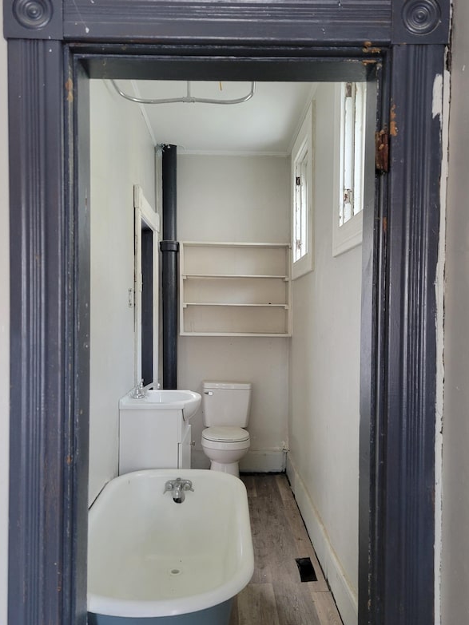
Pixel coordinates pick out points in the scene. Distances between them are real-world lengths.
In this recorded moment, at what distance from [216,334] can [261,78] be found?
2.49m

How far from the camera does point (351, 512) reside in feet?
5.36

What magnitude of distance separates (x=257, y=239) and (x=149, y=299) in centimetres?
112

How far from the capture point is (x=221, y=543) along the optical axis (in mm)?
1939

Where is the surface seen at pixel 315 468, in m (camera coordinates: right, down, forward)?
(0.50, 0.95, 2.36)

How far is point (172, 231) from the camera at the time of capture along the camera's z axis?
336 centimetres

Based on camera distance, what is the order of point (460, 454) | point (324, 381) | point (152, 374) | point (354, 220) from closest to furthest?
point (460, 454), point (354, 220), point (324, 381), point (152, 374)

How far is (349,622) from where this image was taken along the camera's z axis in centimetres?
161

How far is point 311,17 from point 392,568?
119 centimetres

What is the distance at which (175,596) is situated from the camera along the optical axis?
174cm

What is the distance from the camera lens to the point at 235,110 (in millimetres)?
2789

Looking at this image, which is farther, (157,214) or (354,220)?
(157,214)

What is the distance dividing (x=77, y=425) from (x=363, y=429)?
0.66 metres

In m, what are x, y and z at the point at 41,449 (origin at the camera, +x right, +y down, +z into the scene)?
(-0.42, 0.30, 0.84)

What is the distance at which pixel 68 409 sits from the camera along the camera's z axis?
33.9 inches

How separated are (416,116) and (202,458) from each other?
3188 millimetres

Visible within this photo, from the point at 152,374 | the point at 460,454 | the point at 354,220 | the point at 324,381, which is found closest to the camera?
the point at 460,454

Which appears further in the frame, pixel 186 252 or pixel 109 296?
pixel 186 252

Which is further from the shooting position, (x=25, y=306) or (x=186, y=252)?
(x=186, y=252)

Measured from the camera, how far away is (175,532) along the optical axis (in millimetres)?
2043

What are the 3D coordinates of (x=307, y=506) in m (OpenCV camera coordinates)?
(0.47, 1.26, 2.50)

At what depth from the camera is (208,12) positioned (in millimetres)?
852

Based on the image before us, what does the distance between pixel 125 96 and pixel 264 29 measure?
1.45 m
